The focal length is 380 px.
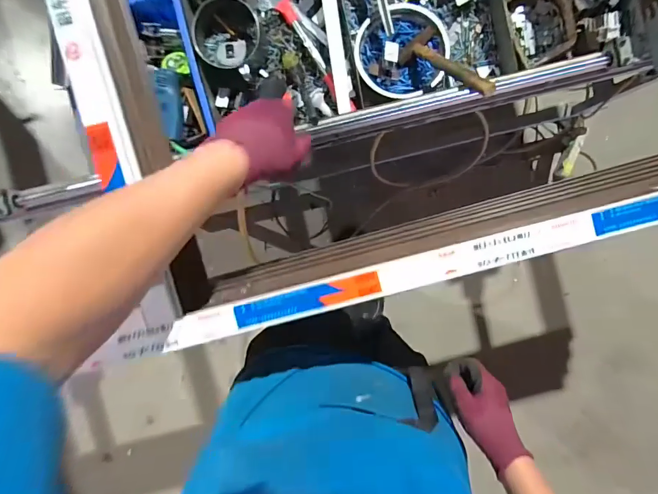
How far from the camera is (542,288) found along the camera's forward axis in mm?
1415

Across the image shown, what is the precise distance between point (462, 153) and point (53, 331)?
1218 millimetres

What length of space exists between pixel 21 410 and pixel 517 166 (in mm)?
1497

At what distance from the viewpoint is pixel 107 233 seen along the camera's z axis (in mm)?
292

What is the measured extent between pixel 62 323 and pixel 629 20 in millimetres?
1151

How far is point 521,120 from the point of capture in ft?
4.271

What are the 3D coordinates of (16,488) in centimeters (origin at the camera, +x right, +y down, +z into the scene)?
(-15.5, 12.0, 21.5)

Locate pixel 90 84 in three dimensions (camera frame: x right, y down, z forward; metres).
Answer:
(-0.238, -0.165, 0.401)

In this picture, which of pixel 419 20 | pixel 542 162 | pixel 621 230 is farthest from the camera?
pixel 542 162

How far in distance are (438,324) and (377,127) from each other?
0.912 m

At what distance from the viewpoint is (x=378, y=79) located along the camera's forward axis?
0.853 m

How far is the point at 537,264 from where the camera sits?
4.619ft

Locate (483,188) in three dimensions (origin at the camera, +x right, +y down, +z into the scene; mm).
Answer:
(539, -204, 1273)

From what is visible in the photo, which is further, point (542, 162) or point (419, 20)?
point (542, 162)

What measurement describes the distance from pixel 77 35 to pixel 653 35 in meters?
0.859

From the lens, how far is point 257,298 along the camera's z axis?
411 millimetres

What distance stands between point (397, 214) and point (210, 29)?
83.9cm

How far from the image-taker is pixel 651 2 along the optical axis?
1.945ft

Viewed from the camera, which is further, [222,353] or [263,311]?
[222,353]

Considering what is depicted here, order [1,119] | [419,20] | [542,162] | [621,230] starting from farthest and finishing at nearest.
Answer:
[1,119] > [542,162] > [419,20] > [621,230]

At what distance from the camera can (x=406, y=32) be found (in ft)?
2.753

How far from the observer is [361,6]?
87.8cm

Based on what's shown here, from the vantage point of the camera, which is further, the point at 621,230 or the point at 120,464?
the point at 120,464
